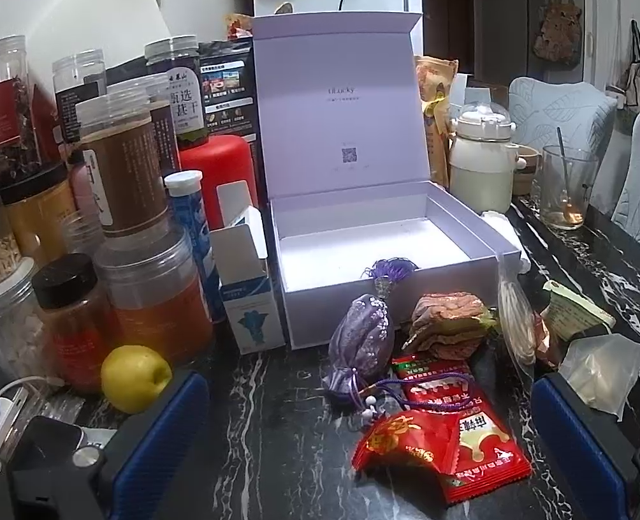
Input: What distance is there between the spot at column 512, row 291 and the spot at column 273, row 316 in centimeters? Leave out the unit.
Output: 19.2
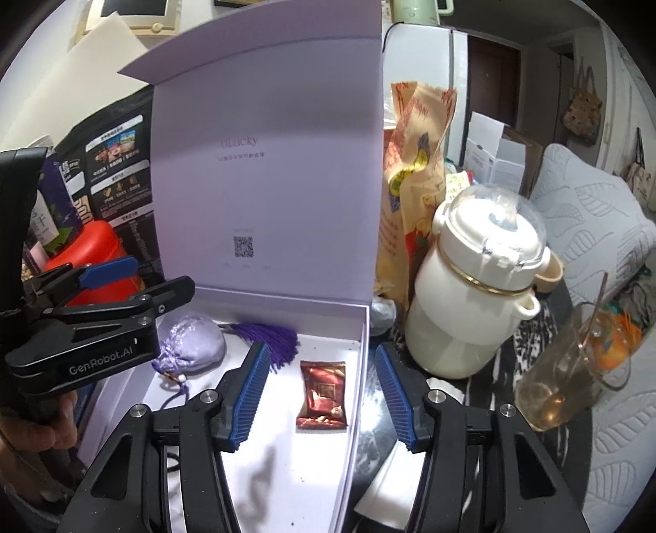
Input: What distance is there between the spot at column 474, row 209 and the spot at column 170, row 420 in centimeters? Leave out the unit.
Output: 19.0
